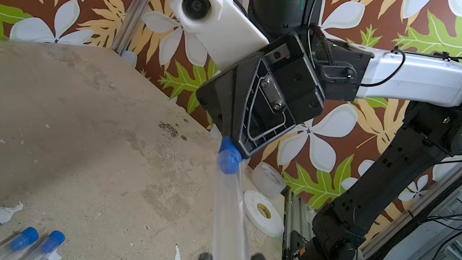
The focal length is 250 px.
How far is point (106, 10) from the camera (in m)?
0.738
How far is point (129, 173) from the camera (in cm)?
44.8
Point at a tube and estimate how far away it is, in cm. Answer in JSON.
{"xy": [231, 259], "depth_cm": 8.8}
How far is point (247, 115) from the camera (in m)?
0.176
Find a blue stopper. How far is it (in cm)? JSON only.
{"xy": [27, 237], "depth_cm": 26.6}
